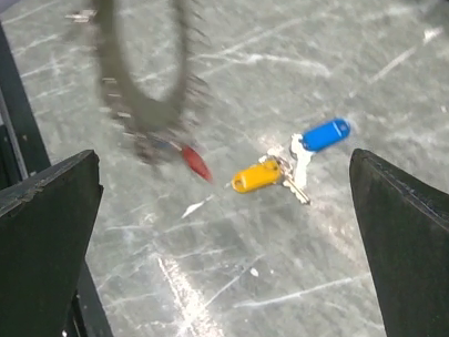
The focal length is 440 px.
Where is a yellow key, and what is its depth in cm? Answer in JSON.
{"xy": [266, 173], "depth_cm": 41.4}
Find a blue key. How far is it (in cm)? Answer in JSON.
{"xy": [335, 130], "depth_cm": 41.9}
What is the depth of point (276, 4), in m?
0.537
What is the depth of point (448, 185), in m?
0.365
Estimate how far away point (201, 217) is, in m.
0.415
